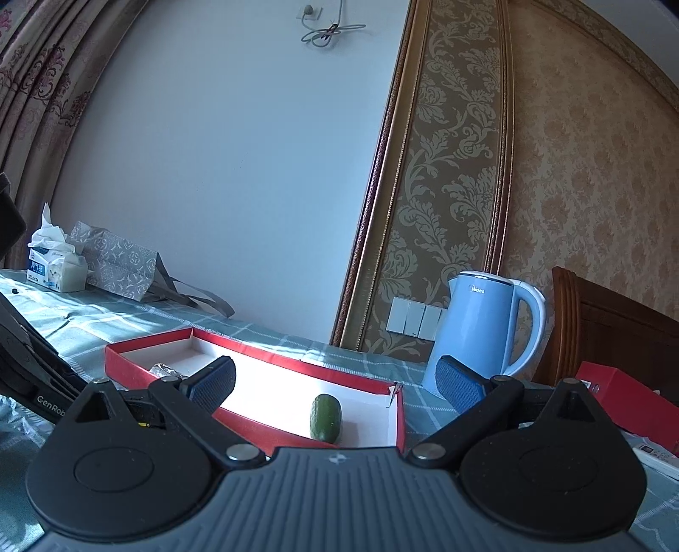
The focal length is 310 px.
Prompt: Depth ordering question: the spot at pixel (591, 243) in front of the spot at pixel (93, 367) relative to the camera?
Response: no

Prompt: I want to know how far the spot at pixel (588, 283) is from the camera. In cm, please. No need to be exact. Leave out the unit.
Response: 82

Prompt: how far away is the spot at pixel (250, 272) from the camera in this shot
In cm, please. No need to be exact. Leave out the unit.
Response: 86

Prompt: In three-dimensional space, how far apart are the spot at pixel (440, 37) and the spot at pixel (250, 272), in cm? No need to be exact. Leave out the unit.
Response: 102

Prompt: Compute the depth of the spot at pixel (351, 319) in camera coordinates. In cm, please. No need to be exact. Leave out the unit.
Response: 80

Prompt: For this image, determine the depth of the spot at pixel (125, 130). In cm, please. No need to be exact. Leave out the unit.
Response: 89

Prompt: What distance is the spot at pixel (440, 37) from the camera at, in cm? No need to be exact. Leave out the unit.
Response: 81

